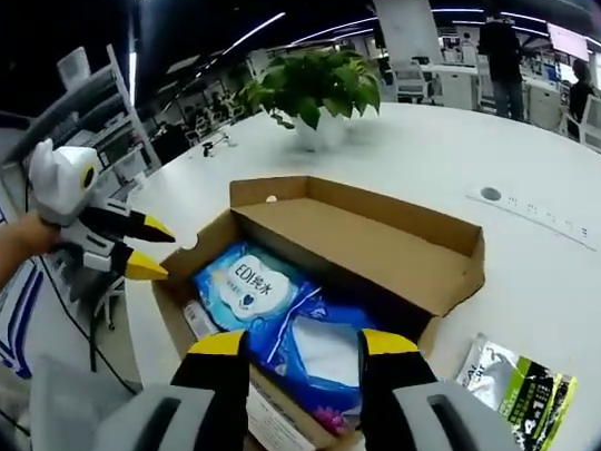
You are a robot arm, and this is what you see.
Please report the distance between the lens and the point at <378, 197>. Reply in plain English. Answer: Approximately 31.7 cm.
How far back from the lens is the point at <457, 166>? Reply in plain English. Answer: Close to 39.8 cm.
Compare the depth of the point at <214, 140> and the point at <297, 194>. Which is farther? Reply in plain English. Answer: Probably the point at <214, 140>.
distance from the point at <297, 194> to the point at <214, 140>? Reply in plain English. Answer: Best guess: 114.6 cm.
